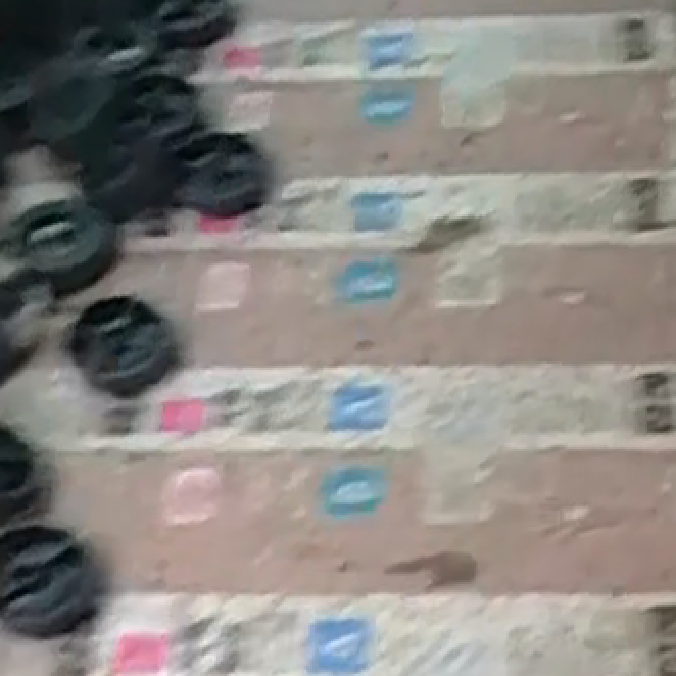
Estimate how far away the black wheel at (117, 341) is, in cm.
52.4
